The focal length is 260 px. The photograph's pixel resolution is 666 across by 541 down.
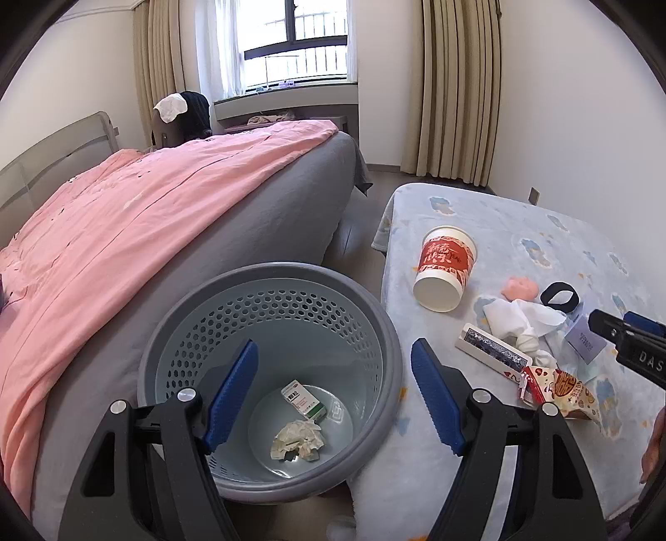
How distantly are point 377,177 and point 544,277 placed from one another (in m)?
1.784

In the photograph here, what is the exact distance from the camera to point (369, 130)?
1.749m

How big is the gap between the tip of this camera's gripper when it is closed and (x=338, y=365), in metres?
0.263

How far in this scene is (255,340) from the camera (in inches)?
14.50

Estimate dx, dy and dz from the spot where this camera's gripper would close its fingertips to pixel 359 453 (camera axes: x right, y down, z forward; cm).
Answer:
(1.8, 8.4, 2.0)

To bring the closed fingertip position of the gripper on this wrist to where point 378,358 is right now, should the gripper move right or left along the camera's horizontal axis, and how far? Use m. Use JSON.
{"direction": "right", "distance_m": 0.042}

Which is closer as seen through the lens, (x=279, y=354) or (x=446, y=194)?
(x=279, y=354)

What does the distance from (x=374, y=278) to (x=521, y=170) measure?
1.172 m

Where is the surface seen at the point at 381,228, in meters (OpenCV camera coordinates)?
(0.122, -0.143, 0.640)

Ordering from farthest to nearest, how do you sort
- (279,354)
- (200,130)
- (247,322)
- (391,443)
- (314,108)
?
(314,108) → (200,130) → (279,354) → (247,322) → (391,443)

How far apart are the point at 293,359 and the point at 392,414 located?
0.267 meters

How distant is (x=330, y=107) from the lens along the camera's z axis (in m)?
1.849

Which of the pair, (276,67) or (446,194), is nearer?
(446,194)

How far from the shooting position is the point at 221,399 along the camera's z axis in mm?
72

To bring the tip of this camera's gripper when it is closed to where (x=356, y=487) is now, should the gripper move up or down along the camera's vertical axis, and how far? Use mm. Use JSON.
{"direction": "down", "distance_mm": 118}

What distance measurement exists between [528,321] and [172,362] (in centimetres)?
40.6

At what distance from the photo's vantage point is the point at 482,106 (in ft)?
4.166

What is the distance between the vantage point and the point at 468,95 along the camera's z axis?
1.274 metres

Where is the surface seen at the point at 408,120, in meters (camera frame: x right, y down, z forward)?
(0.541, -1.204, 1.548)

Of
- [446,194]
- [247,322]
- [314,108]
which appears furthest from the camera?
[314,108]

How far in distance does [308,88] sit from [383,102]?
0.678 metres

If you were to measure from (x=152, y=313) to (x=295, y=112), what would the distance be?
2315 millimetres

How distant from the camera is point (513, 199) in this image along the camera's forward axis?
4.145ft

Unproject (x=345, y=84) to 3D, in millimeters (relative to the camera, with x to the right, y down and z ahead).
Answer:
(93, -1642, 1641)

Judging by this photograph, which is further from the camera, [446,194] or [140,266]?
[446,194]

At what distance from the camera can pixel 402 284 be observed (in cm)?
30.6

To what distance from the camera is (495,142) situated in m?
1.408
